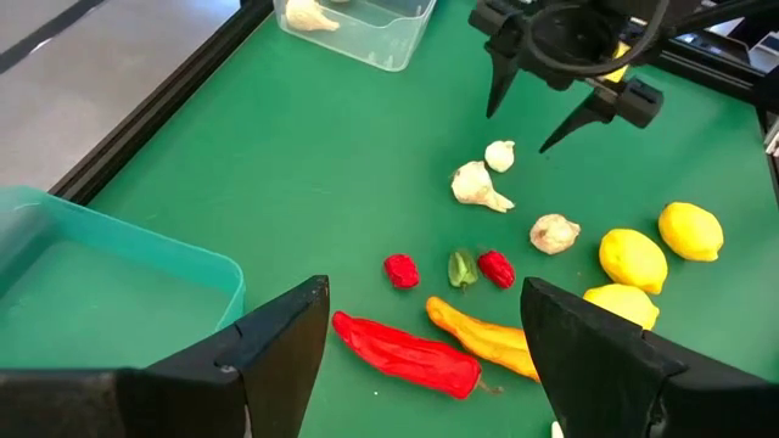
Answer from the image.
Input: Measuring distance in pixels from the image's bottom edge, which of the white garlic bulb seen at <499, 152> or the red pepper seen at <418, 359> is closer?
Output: The red pepper.
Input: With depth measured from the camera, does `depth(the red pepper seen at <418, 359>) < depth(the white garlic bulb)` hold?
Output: Yes.
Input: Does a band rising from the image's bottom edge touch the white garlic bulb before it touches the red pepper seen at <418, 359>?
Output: No.
